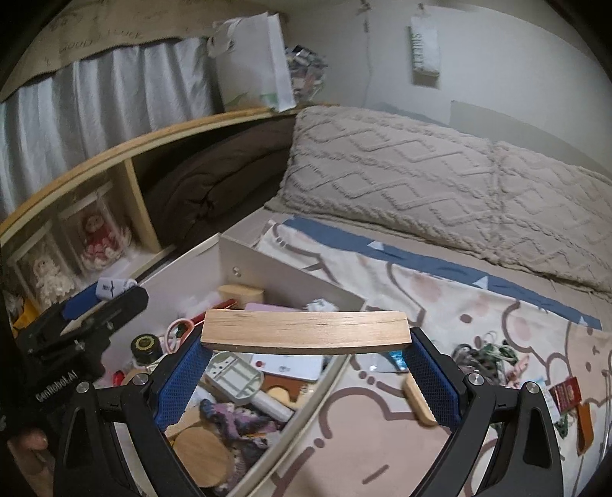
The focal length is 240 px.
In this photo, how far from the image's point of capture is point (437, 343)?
0.312 metres

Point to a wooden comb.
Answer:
[419,401]

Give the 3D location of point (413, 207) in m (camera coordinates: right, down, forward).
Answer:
(0.270, -0.142, 0.554)

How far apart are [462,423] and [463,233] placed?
596 mm

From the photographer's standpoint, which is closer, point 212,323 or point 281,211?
point 212,323

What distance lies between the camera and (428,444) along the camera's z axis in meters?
0.197

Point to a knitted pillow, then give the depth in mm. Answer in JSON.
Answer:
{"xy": [440, 184], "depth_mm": 528}

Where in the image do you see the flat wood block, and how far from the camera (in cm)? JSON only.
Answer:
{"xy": [306, 332], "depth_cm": 10.1}

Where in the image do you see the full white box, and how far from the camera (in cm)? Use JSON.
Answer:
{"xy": [290, 271], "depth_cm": 31.4}

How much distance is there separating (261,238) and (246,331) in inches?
17.08

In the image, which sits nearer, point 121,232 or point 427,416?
point 427,416

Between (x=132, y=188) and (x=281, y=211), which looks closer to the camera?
(x=132, y=188)

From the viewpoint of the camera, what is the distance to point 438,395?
68mm

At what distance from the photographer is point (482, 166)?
496 millimetres

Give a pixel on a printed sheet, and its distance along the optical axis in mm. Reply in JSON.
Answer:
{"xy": [440, 306], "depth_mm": 366}

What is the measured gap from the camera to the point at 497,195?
50.1 centimetres

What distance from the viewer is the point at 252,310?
0.322 m

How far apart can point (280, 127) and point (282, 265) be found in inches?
21.74

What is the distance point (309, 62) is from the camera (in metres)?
0.637

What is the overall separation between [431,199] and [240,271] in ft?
1.617

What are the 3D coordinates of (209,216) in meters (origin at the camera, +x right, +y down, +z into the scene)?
(-0.235, -0.112, 0.523)

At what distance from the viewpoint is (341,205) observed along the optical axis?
61.9cm
